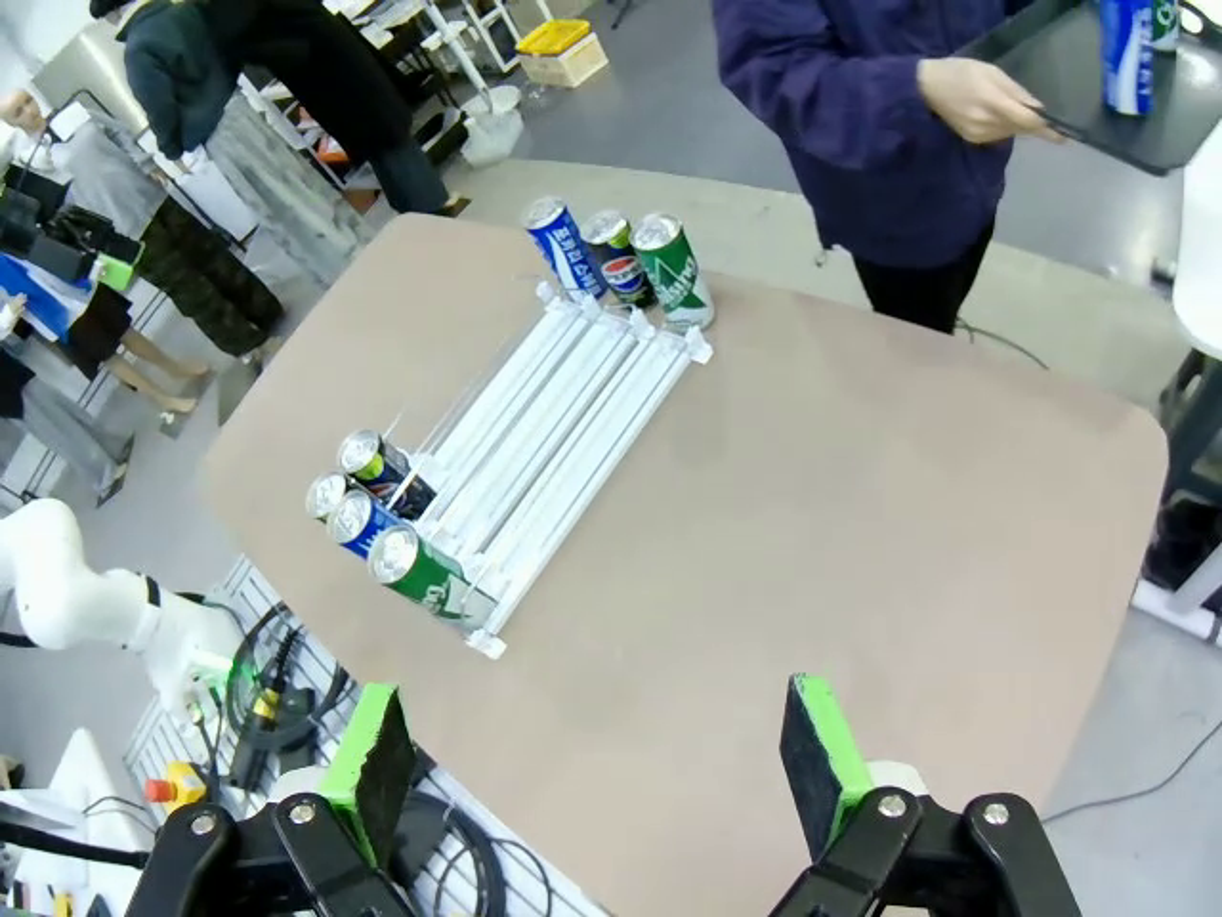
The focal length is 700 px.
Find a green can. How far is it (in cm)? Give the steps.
Location: (405, 562)
Endpoints: (415, 601), (448, 556)
Size in pixels = sqrt((448 - 415)^2 + (601 - 556)^2) = 56 px
True size: about 4.7 cm
Distance = focal length * true size / size in pixels = 700 * 4.7 / 56 = 58.8 cm
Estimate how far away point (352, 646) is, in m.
0.709
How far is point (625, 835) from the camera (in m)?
0.510
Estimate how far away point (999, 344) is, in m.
1.562
